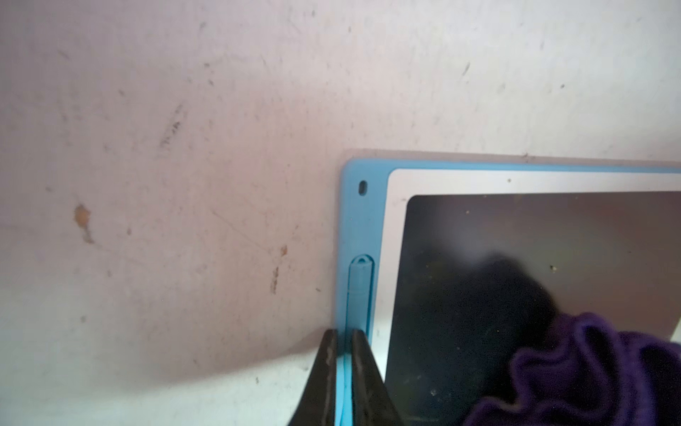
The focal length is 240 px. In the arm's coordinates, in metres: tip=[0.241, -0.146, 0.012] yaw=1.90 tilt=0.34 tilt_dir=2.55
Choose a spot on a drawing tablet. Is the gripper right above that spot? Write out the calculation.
Drawing tablet: pixel (553, 228)
Spot straight below the gripper: (340, 343)
Offset right in the image: about 0.096 m
Offset up in the image: about 0.038 m
Image right, in the arm's axes = (cos(yaw), sin(yaw)) = (cos(1.90), sin(1.90)) = (-0.323, 0.946)
Image up, in the arm's axes = (-sin(yaw), cos(yaw)) = (-0.946, -0.323)
Move = offset right * image right + offset up * image up = 0.096 * (-0.323, 0.946) + 0.038 * (-0.946, -0.323) = (-0.067, 0.079) m
New position = tip + move = (0.241, -0.146) + (-0.067, 0.079) = (0.174, -0.067) m
Distance to move = sqrt((-0.067)^2 + 0.079^2) = 0.104 m
Lined up (within 0.02 m)? 0.104 >= 0.02, so no
